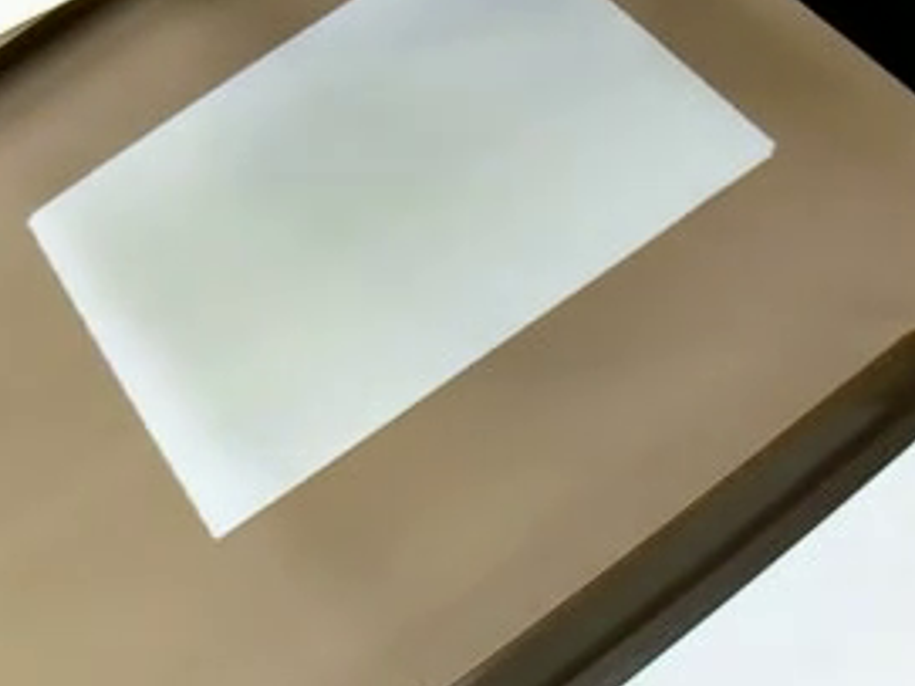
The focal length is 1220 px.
Could you tell me how long the paper near (471, 140) is in the real world?
A: 528 millimetres
B: 165 millimetres
C: 945 millimetres
D: 295 millimetres
Answer: D
camera to the paper near (471, 140) distance pls
A: 553 millimetres
B: 1961 millimetres
C: 1041 millimetres
Answer: A
